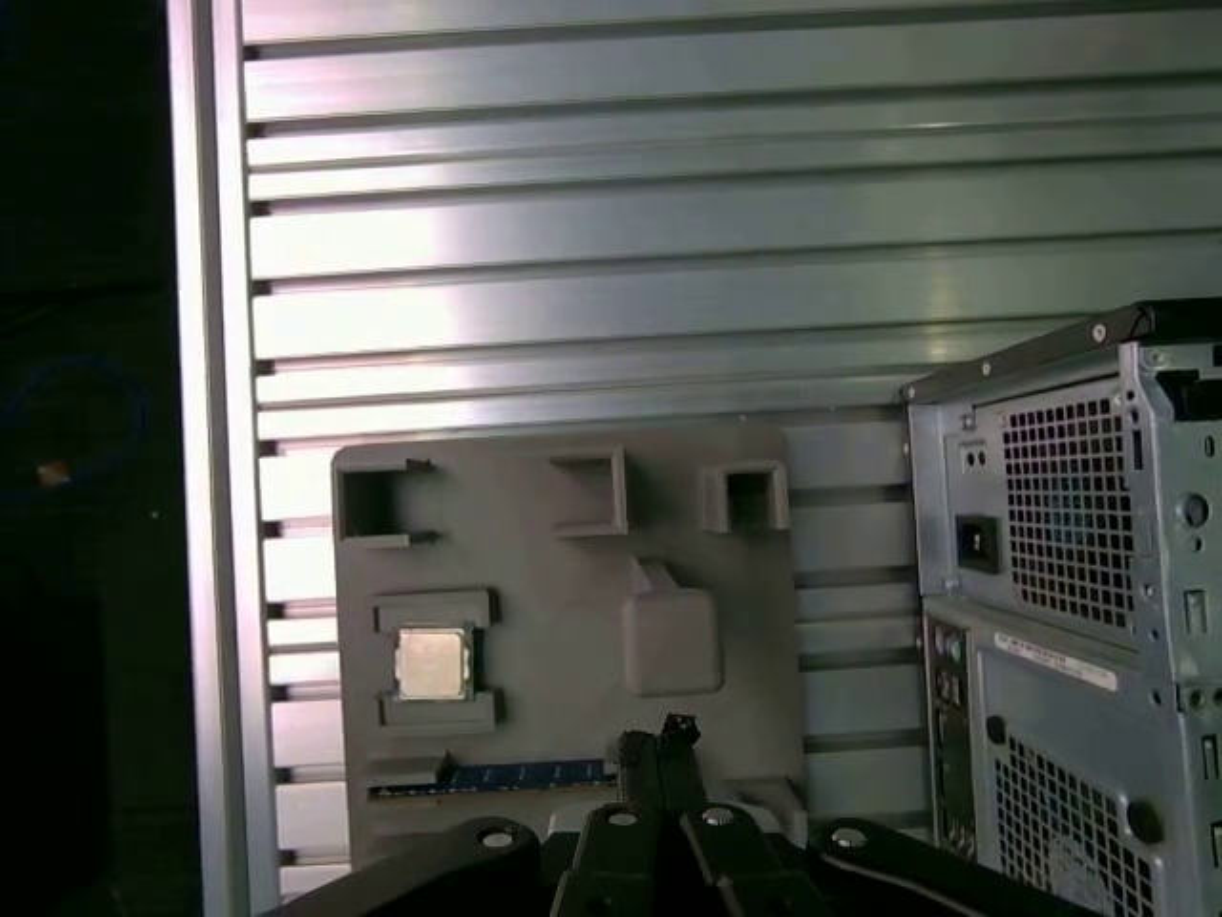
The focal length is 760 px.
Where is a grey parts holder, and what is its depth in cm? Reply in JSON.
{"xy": [531, 631], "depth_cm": 36.3}
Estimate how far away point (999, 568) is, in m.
0.313
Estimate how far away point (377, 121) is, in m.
0.378
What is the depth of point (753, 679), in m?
0.363
